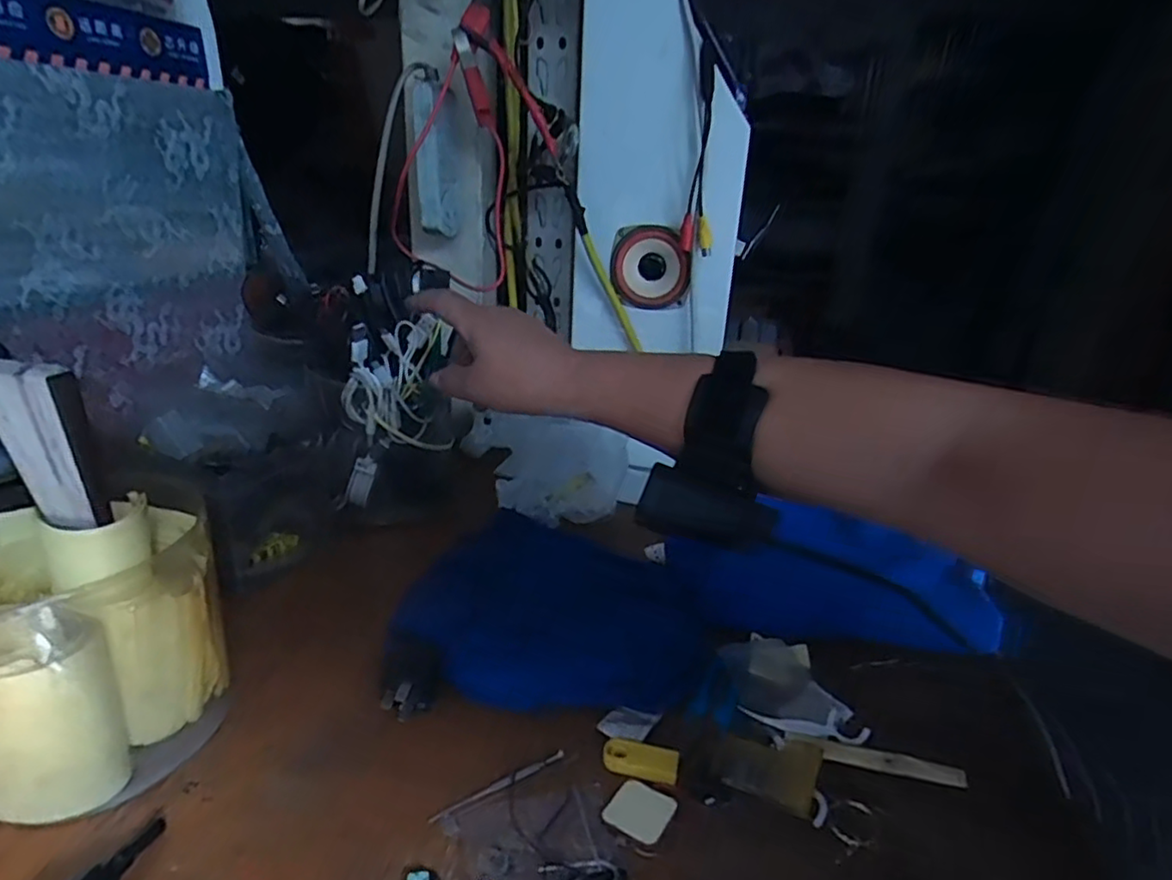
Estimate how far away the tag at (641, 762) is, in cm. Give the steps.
Endpoints: (603, 752), (678, 770)
Actual span: about 4.2 cm
Span in the image = sqrt((678 - 603)^2 + (770 - 752)^2) = 77 px
Focal length: about 660 px
Depth = focal length * actual span / span in the image = 660 * 4.2 / 77 = 36.0 cm
